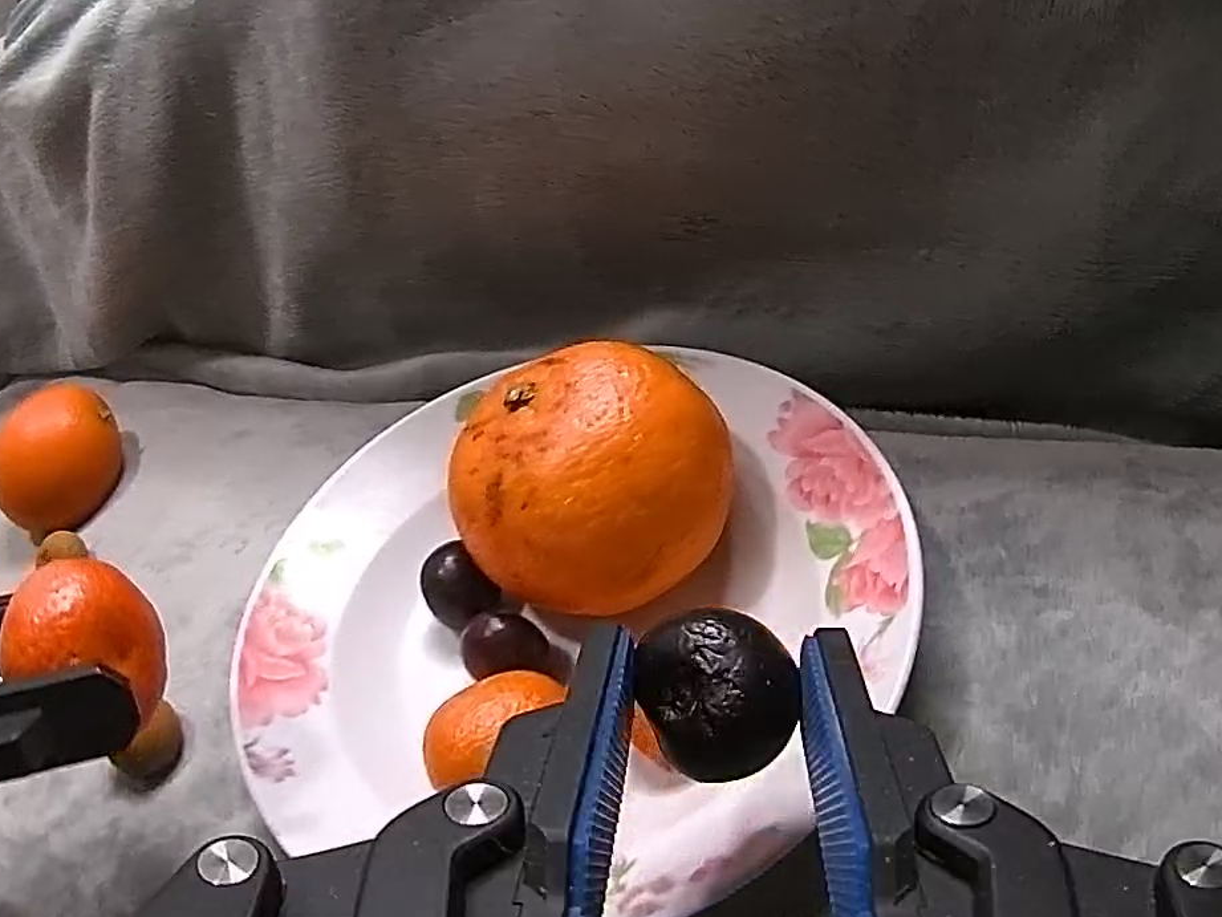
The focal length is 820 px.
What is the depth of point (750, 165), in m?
0.21
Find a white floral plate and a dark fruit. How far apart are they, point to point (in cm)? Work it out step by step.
White floral plate: at (344, 661), depth ≈ 20.2 cm
Dark fruit: at (713, 673), depth ≈ 11.5 cm
Offset in the image plane ≈ 10.3 cm
Depth offset = 20.2 - 11.5 = 8.7 cm
Straight-line distance = √(offset in the image plane² + depth offset²) = √(10.3² + 8.7²) = 13.5 cm
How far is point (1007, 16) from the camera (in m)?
0.17
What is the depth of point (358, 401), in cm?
32.2
